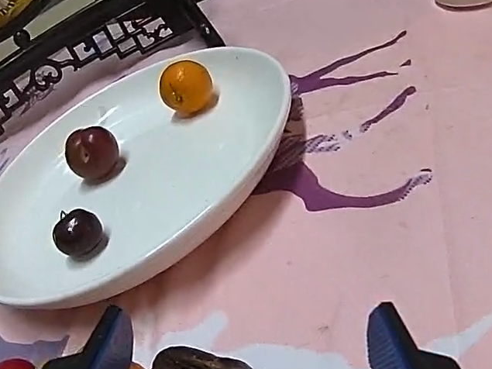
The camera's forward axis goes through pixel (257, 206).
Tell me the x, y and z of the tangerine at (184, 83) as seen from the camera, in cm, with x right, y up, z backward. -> (-5.1, 8.0, -34.4)
